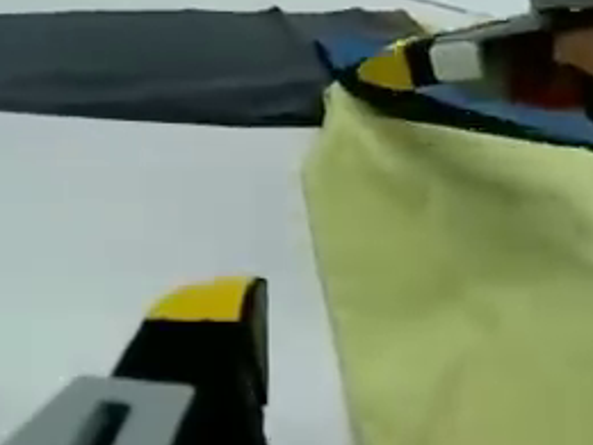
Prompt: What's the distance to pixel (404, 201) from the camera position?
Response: 10.3 in

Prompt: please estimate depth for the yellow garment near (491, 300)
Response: 8.9 in

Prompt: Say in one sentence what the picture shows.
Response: The picture shows yellow-tipped black gripper parts around pale yellow-green, dark grey and blue material on a white surface.

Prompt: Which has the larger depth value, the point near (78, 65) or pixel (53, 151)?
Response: the point near (78, 65)

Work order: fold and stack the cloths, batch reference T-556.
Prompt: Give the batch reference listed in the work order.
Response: T-556

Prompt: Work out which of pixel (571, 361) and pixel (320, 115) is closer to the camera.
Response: pixel (571, 361)

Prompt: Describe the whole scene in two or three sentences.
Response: A pale yellow-green cloth lies on the right side of a white surface, with a dark grey piece of fabric across the top left and some blue material at the top right. A black gripper finger with a yellow tip rises from the bottom left, and another yellow-tipped black part reaches in from the top right near the corner of the pale cloth.

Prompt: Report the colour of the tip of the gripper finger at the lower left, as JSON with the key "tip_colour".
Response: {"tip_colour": "yellow"}

